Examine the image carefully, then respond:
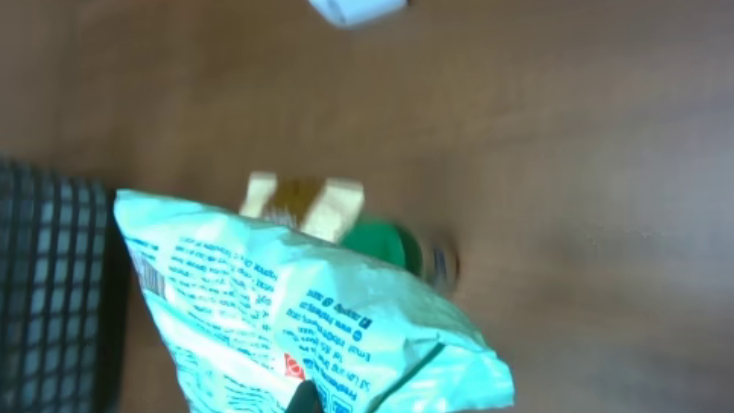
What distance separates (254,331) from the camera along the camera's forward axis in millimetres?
98

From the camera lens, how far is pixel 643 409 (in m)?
0.309

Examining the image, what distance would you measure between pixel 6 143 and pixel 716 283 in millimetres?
1033

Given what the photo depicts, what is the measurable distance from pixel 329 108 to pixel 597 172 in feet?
0.880

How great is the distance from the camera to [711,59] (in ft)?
1.044

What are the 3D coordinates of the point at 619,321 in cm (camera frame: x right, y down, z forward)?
(16.9, 7.7, 32.5)

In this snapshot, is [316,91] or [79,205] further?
[79,205]

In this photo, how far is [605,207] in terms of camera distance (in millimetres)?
341

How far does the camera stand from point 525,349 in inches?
14.10

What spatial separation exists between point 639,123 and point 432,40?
191 millimetres

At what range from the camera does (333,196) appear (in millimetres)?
472

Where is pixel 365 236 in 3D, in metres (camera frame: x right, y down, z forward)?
(-0.001, 0.022, 0.355)

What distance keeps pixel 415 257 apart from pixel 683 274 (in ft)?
0.559

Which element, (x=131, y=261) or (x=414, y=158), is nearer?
(x=414, y=158)

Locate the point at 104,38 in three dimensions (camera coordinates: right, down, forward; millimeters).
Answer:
(-439, -280, 832)

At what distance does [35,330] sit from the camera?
572 millimetres

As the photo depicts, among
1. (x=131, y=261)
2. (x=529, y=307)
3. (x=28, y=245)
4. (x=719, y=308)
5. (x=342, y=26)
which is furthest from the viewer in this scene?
(x=131, y=261)

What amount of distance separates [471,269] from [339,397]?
328mm

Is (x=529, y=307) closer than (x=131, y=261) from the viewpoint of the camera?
Yes

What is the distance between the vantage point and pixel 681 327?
0.999 feet

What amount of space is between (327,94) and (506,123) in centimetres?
19.8

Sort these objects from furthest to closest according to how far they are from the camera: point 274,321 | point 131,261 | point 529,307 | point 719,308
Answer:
1. point 131,261
2. point 529,307
3. point 719,308
4. point 274,321

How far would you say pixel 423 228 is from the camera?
1.388 ft
